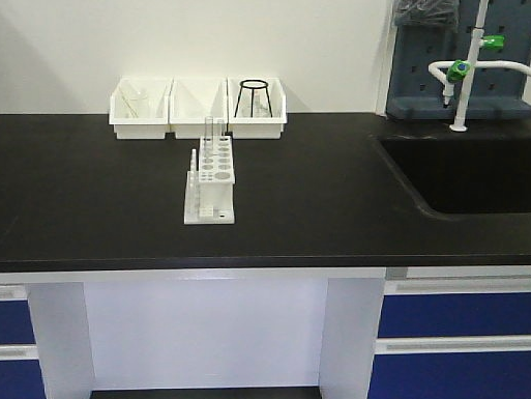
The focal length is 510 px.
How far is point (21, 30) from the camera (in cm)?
147.7
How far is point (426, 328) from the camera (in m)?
1.008
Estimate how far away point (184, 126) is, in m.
1.358
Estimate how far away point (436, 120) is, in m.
1.483
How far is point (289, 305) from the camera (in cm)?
141.9
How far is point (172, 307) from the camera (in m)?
1.412
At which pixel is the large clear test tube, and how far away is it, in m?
(209, 143), 1.064 m
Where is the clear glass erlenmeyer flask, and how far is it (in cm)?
(253, 103), 145.0 cm
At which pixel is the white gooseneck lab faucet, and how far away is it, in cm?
(460, 72), 117.9 cm
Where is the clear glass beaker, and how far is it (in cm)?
(138, 100), 151.7 cm
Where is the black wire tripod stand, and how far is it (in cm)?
(251, 84), 151.2 cm
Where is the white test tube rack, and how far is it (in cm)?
(208, 184), 97.6 cm
